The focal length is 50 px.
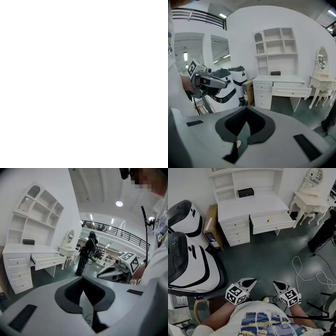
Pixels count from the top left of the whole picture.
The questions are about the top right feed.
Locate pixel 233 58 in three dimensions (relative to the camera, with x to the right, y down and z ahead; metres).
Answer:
(-0.680, -0.967, 1.679)

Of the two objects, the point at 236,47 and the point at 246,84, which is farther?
the point at 236,47

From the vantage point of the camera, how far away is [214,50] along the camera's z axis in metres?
2.425

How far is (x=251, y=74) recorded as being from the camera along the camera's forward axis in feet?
5.320

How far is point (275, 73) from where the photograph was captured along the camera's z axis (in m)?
1.168

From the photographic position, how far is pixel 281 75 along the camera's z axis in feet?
3.721

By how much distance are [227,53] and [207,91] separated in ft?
14.929

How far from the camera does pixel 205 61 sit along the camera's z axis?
0.971m

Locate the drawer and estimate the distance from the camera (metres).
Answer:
(291, 89), 0.577 metres

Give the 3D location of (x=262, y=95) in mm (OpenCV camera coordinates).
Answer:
(228, 241, 1041)

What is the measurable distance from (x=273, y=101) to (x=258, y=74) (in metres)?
0.895

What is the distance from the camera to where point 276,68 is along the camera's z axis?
124.3cm

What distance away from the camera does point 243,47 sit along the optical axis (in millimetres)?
1373

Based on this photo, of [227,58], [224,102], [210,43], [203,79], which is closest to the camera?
[203,79]

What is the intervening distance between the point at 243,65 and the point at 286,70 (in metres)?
1.308

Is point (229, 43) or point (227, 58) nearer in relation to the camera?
point (229, 43)

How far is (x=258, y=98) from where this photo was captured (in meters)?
1.115

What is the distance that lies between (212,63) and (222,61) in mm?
4298
